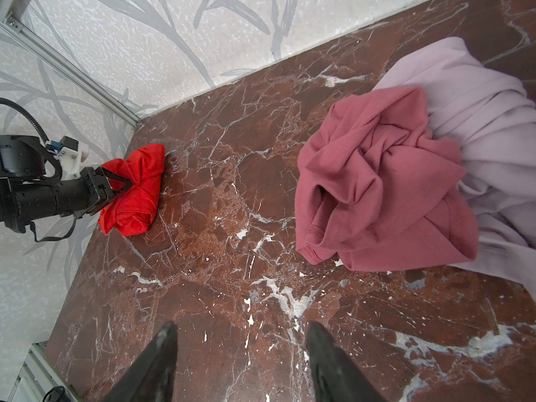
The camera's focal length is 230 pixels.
how far forward must the claw go to be level with the pale pink-white cloth at <494, 102>
1) 157 millimetres
2) 104 millimetres
1
What planar move lines the claw up with the pale pink-white cloth at <494, 102>, no forward motion?
1) right by 234 millimetres, down by 71 millimetres
2) left by 234 millimetres, down by 71 millimetres
3) right by 234 millimetres, up by 71 millimetres
4) left by 234 millimetres, up by 71 millimetres
3
Side offset from my fingertips to the red cloth at <382, 210>?
1) left by 142 millimetres
2) right by 142 millimetres
2
What forward distance along the gripper's axis separates the fingertips from the red cloth at <382, 210>?
1) 453 millimetres
2) 129 millimetres
3) 242 millimetres
2
